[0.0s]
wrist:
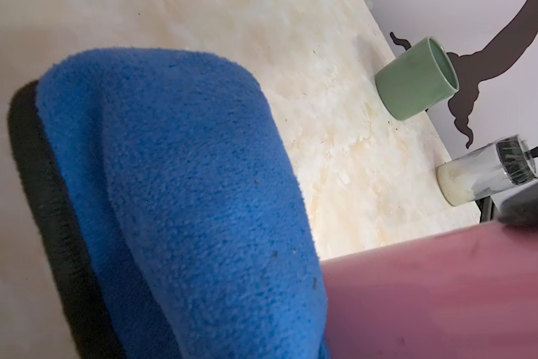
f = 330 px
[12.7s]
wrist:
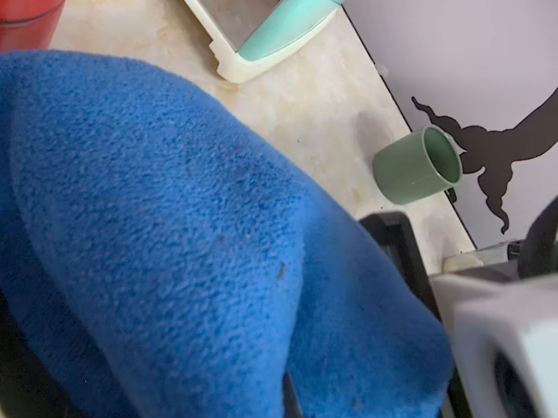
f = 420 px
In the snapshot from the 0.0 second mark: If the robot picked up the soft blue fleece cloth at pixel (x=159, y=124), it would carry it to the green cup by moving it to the right in the frame.
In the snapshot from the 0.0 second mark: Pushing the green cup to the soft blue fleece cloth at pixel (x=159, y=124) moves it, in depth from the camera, closer
